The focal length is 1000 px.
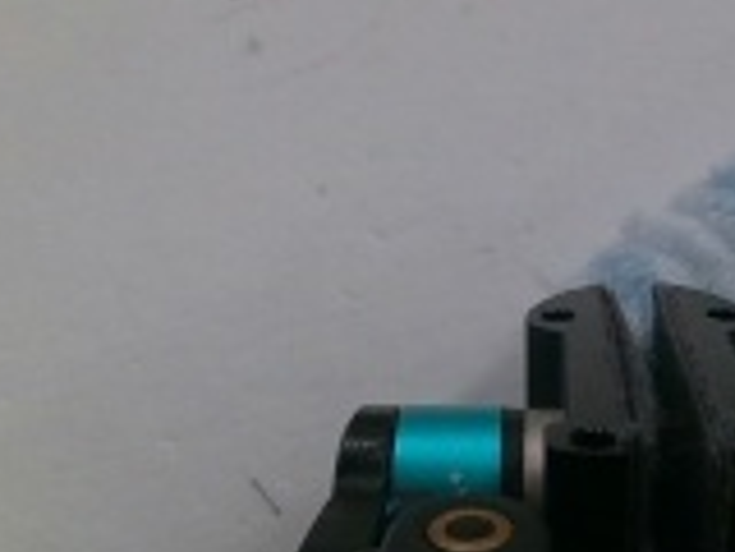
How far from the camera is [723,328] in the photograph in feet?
0.28

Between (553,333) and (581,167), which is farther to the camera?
(581,167)

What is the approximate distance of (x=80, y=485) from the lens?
0.12m

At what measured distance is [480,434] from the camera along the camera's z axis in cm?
8.0

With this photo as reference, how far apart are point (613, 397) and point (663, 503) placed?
0.01m

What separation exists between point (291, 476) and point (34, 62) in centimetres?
7.9

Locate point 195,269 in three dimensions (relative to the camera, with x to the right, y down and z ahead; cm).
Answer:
(-2.1, -0.1, 13.2)

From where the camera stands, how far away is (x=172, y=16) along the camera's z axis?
0.525 feet

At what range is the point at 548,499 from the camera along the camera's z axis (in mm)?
74

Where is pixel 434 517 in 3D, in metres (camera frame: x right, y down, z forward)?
(0.005, 0.017, 0.070)

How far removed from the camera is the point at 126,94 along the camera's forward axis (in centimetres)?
15.1

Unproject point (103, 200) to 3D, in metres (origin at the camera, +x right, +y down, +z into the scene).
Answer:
(-0.034, -0.010, 0.140)

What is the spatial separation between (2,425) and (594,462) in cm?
7.6

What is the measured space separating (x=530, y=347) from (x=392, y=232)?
0.04m

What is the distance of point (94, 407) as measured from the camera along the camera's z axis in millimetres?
122

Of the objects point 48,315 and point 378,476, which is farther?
point 48,315

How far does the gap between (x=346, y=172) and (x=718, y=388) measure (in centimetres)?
7.3

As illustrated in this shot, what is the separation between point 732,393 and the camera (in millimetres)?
77

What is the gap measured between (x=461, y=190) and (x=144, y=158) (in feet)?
0.14

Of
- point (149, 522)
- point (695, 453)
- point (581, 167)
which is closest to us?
point (695, 453)

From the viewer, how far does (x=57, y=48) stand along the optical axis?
15.8cm

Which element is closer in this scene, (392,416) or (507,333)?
(392,416)

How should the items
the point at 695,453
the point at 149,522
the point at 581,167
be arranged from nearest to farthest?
the point at 695,453 < the point at 149,522 < the point at 581,167
